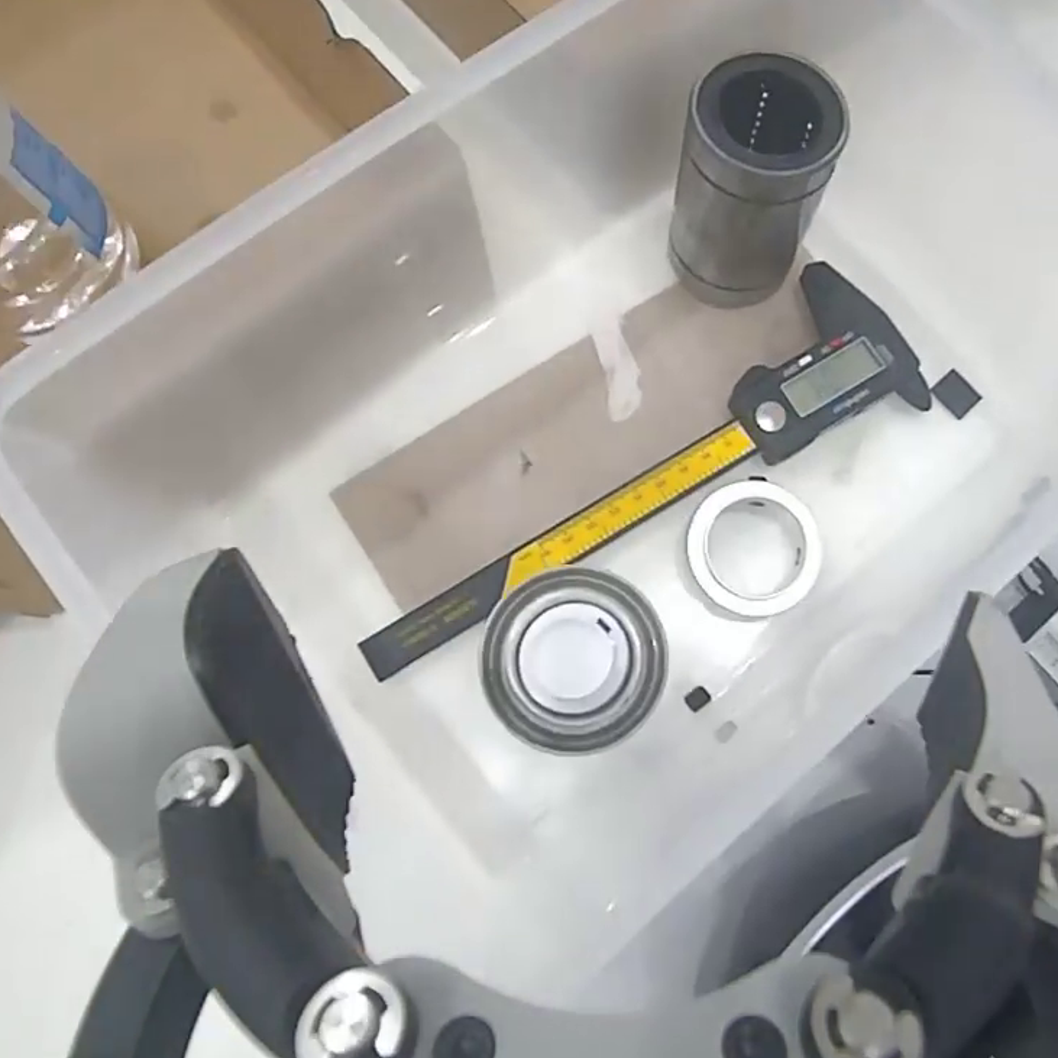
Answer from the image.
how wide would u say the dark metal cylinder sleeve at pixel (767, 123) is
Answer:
Around 4.7 cm
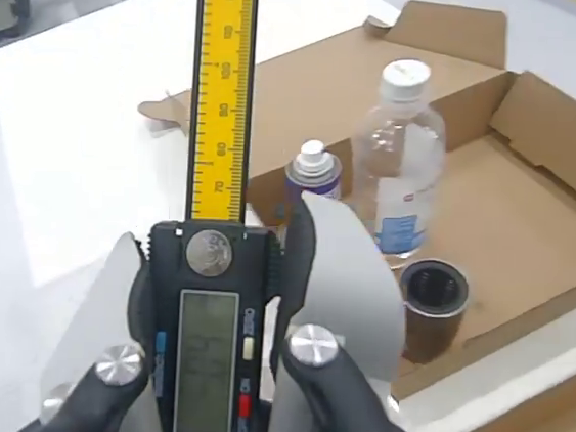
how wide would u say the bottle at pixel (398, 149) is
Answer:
Around 6.3 cm
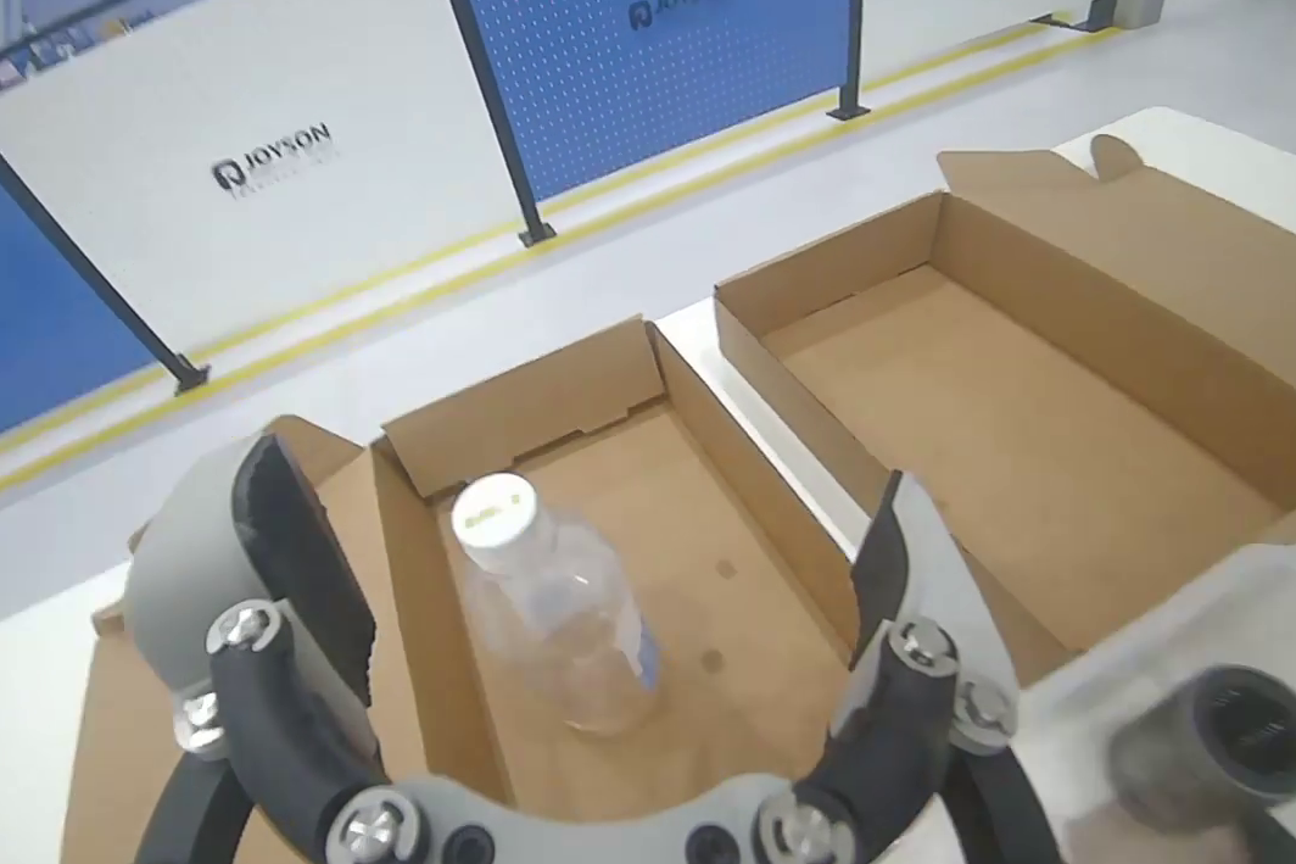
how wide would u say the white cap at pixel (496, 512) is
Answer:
Around 3.0 cm
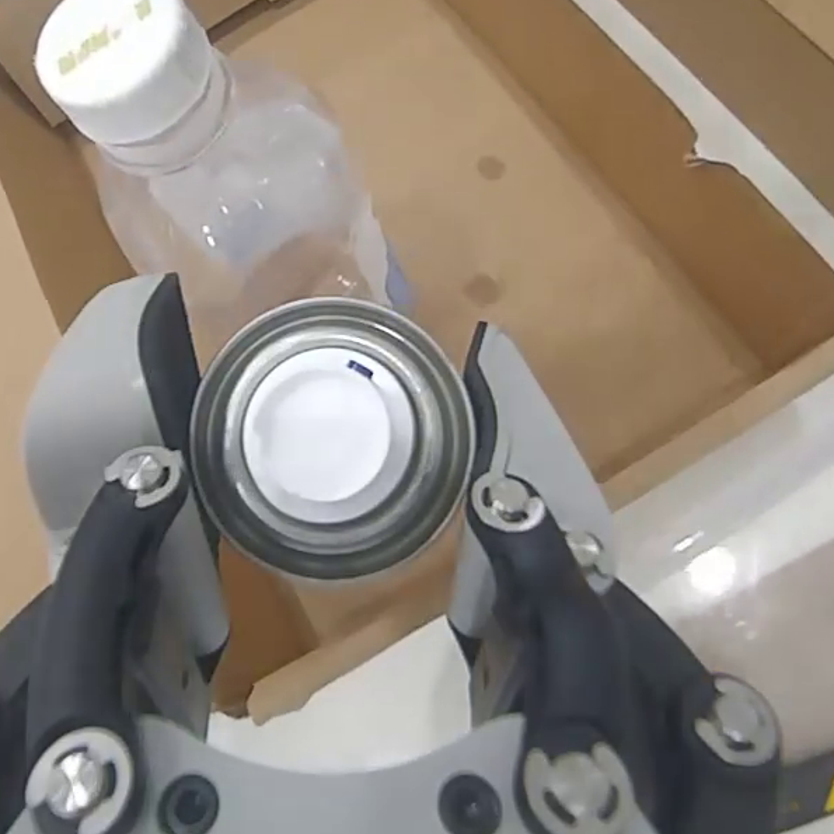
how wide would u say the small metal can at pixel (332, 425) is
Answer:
Around 4.5 cm
